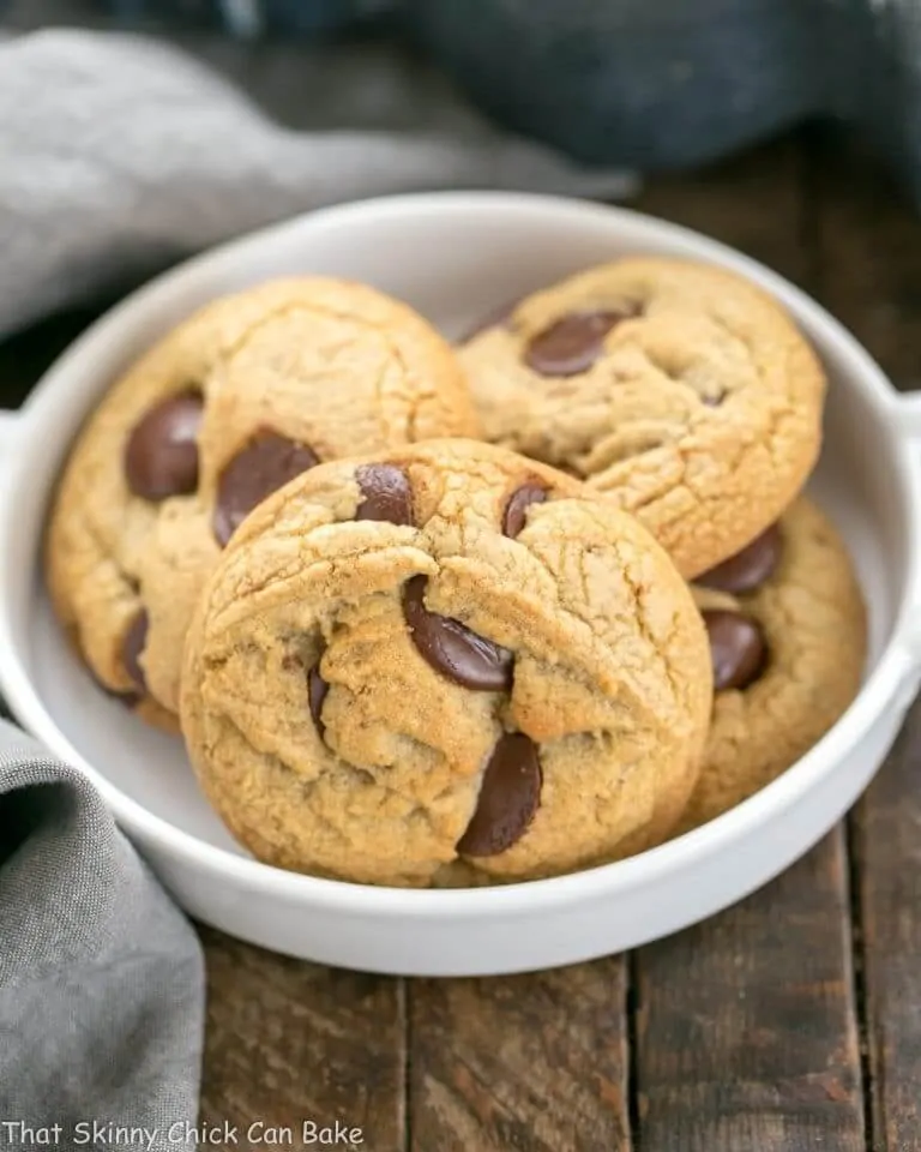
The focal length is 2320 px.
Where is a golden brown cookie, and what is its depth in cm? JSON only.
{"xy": [445, 675], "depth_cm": 36.6}
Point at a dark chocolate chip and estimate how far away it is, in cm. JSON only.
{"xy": [257, 478], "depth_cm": 39.9}
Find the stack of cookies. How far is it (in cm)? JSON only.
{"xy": [468, 571], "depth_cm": 36.0}
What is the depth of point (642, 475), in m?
0.39
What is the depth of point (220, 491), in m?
0.40
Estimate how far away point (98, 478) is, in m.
0.42
